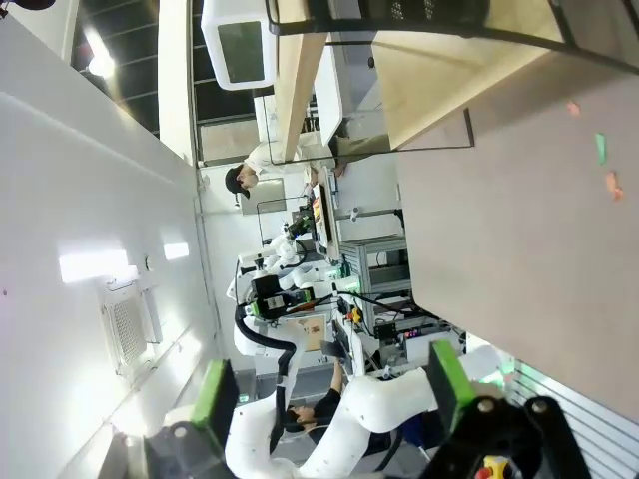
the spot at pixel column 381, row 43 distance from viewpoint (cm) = 51
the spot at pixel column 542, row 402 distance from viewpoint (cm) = 9
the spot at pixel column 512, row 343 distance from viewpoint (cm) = 55
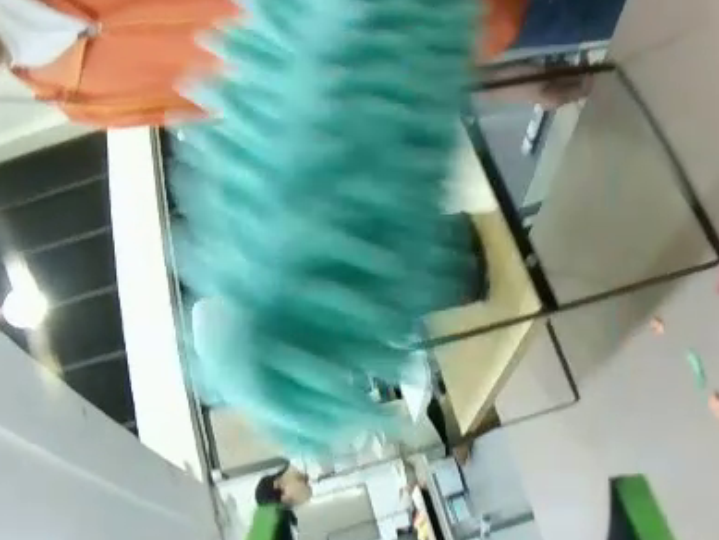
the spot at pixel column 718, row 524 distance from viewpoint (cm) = 53
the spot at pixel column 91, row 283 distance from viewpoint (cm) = 611
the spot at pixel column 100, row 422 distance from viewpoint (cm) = 379
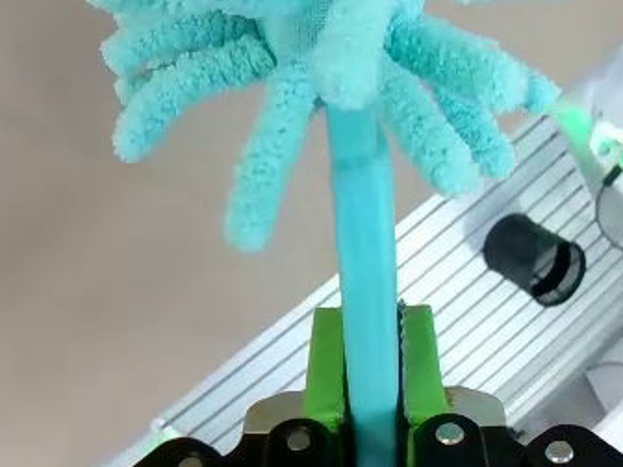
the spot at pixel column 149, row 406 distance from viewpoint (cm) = 57
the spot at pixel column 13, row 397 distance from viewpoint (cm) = 52
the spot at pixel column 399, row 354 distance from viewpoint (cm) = 13
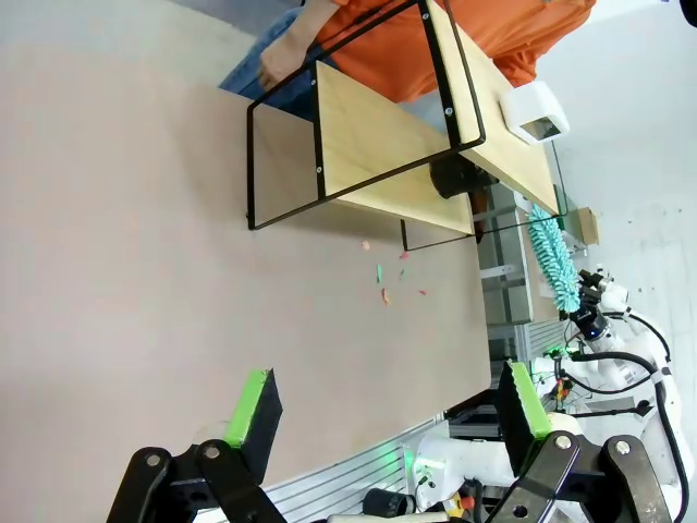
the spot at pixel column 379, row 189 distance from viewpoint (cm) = 54
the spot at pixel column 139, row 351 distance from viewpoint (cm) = 41
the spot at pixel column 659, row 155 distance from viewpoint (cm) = 266
